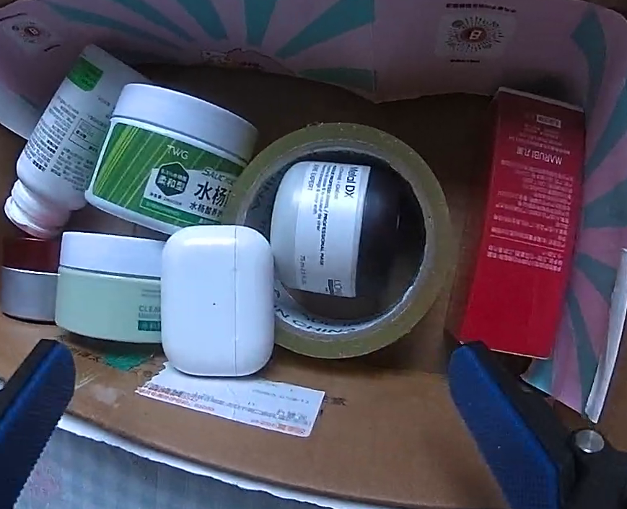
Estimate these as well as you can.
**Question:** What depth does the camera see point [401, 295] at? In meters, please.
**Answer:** 0.177 m.

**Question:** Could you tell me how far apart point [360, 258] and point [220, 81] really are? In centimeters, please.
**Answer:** 12.5 cm.

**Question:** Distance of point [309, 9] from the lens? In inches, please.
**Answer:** 5.9 in.

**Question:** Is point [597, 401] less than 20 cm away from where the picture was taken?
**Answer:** Yes.

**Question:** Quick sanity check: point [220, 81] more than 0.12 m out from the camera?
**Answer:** Yes.

